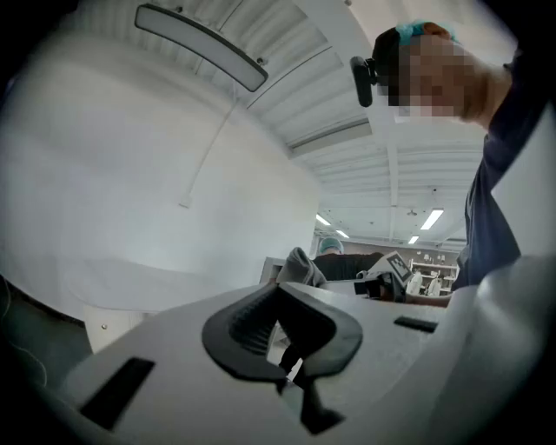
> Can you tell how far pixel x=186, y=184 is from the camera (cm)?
90.0 centimetres
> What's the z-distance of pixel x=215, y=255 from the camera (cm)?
108.7 centimetres
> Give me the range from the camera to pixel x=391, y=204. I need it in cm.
225.6 centimetres
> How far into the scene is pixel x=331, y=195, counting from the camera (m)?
2.860 metres
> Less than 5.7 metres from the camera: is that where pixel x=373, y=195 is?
Yep
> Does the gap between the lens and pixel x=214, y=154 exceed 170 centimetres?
Nope
